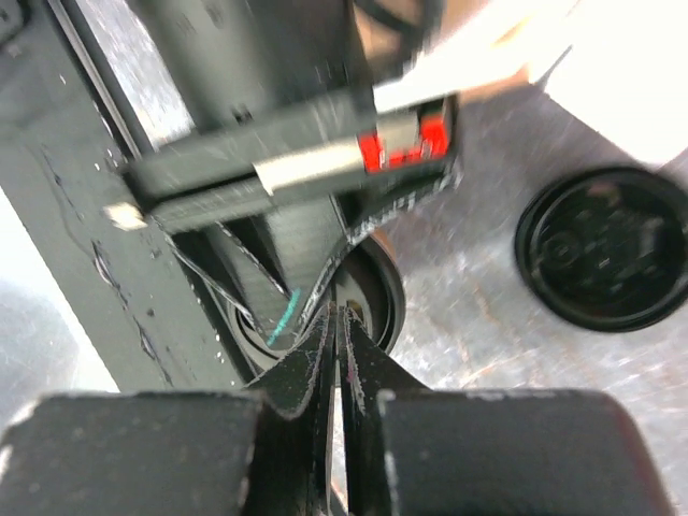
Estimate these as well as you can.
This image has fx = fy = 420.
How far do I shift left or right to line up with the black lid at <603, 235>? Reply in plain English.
The TCP must translate sideways to align with the black lid at <603, 235>, by 5.8 in to the right.
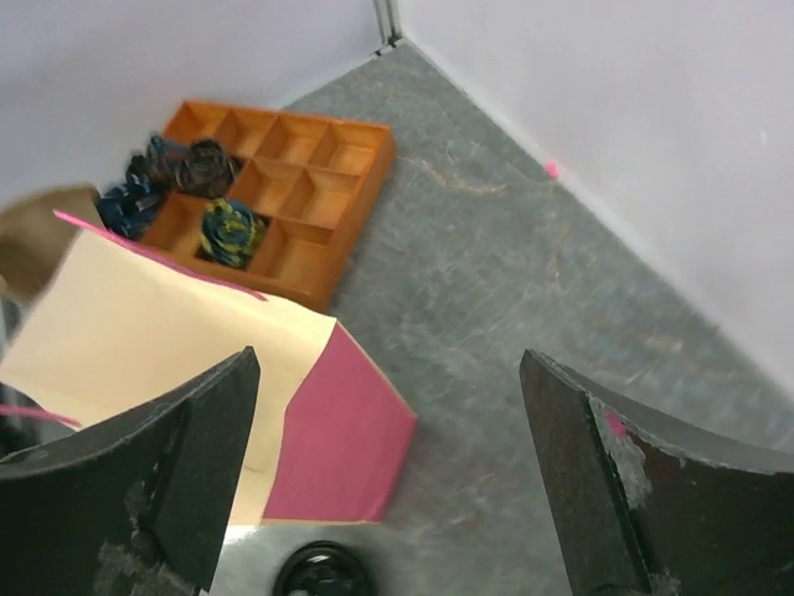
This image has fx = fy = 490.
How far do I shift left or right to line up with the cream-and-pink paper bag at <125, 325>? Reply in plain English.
The TCP must translate sideways to align with the cream-and-pink paper bag at <125, 325>, by 6.4 in to the left.
